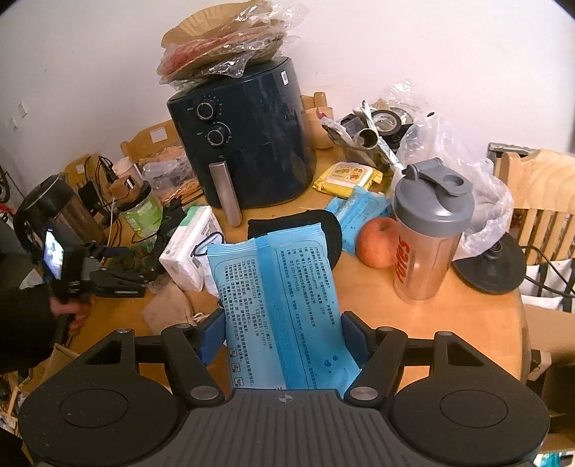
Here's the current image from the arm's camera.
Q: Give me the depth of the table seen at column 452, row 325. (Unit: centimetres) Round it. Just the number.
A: 31
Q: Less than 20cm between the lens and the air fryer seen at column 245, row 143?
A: nope
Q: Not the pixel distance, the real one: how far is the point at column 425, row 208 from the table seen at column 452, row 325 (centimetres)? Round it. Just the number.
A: 19
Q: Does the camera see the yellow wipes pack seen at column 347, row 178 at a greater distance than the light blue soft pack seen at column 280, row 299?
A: yep
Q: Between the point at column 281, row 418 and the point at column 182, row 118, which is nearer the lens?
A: point at column 281, row 418
